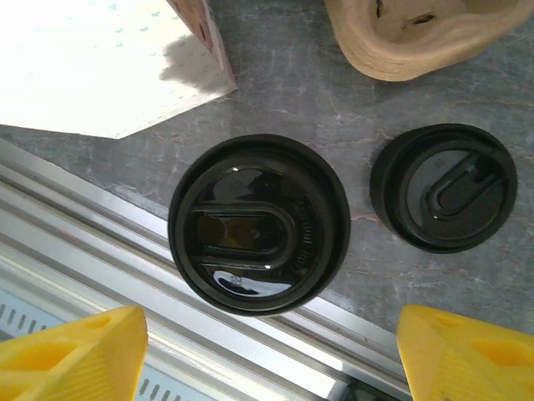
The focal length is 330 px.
[request] For someone opposite the camera, to bring the aluminium rail at (166, 292) closer to the takeout coffee at (259, 224), should I say move it to your right or left?
[reply] Left
[request] If depth keying removed only the more distant of the aluminium rail at (166, 292) and the takeout coffee at (259, 224), would the takeout coffee at (259, 224) disappear from the picture?
[reply] No
[request] After mirroring the image left-to-right, would the aluminium rail at (166, 292) sit to the left or right of the takeout coffee at (259, 224)?
[reply] Right
[request] If the photo were flipped upside down, which of the takeout coffee at (259, 224) or the aluminium rail at (166, 292) would end up nearer the bottom edge?
[reply] The takeout coffee
